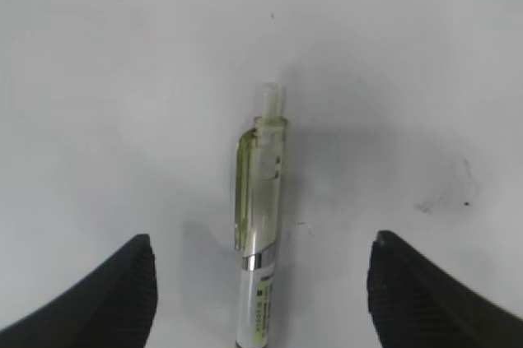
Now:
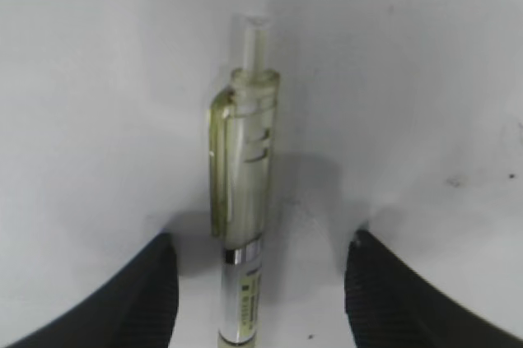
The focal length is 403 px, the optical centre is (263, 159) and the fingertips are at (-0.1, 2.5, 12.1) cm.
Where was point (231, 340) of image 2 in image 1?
[246, 347]
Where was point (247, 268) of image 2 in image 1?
[261, 274]
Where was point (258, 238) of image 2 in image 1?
[271, 245]
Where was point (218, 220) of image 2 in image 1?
[240, 236]
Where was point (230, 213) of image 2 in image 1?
[249, 225]
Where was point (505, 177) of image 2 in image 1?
[461, 204]
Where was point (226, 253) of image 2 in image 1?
[244, 261]
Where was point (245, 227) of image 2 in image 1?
[260, 235]
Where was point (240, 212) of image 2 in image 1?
[257, 222]
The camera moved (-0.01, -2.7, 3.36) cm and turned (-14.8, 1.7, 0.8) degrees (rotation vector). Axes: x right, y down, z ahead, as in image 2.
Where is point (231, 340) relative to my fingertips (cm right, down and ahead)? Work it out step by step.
Match in image 1: (246, 347)
Lens distortion: small
With the camera's turn undone = (246, 347) rotated by (14.8, -1.7, -0.8) degrees = (237, 232)
Disparity in y = 232 - 340 = -108 px
Pixels from centre = 232 - 159 = 73 px
Depth = (focal length × move down - pixels from centre × move ahead) / disparity = (403 × (-2.7) - 73 × 3.36) / (-108) = (-1088.1 - 245.28) / (-108) = -1333.38 / (-108) = 12.3 cm
Right of the camera = (x - centre x) × depth / focal length = (231 - 263) × 12.3 / 403 = -1.0 cm
Down from the camera = (y - centre y) × depth / focal length = (340 - 159) × 12.3 / 403 = 5.5 cm
Offset = (right, down, depth) - fingertips = (-1.0, 5.5, 12.3) - (-0.1, 2.5, 12.1) = (-0.9, 3.0, 0.2) cm
If I closed now, would that point be between the fingertips? no
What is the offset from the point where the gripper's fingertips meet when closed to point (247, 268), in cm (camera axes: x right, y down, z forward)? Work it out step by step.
Match in image 1: (261, 274)
Lens distortion: small
With the camera's turn undone = (261, 274) rotated by (14.8, -1.7, -0.8) degrees = (250, 167)
Disparity in y = 167 - 268 = -101 px
Pixels from centre = 167 - 159 = 8 px
Depth = (focal length × move down - pixels from centre × move ahead) / disparity = (403 × (-2.7) - 8 × 3.36) / (-101) = (-1088.1 - 26.88) / (-101) = -1114.98 / (-101) = 11.0 cm
Right of the camera = (x - centre x) × depth / focal length = (247 - 263) × 11.0 / 403 = -0.4 cm
Down from the camera = (y - centre y) × depth / focal length = (268 - 159) × 11.0 / 403 = 3.0 cm
Offset = (right, down, depth) - fingertips = (-0.4, 3.0, 11.0) - (-0.1, 2.5, 12.1) = (-0.3, 0.5, -1.1) cm
If I closed now, would that point be between the fingertips? yes
